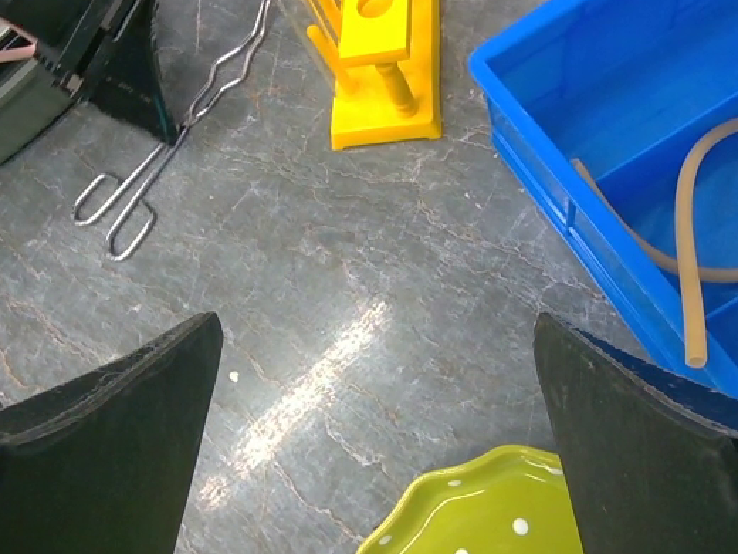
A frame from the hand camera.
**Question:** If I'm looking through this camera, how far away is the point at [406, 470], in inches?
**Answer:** 12.7 in

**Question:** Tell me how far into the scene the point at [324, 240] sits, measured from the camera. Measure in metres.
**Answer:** 0.379 m

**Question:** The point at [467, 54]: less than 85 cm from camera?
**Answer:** yes

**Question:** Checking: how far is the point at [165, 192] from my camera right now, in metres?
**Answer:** 0.431 m

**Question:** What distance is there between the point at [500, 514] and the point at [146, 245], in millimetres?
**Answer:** 308 mm

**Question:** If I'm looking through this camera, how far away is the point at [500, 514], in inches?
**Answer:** 11.5 in

